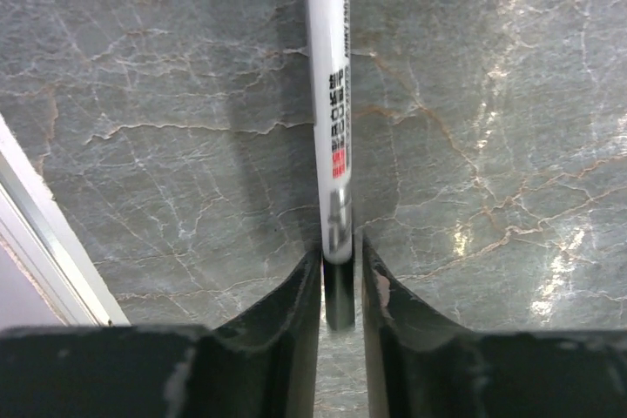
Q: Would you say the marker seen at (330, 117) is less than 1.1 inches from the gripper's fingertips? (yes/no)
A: no
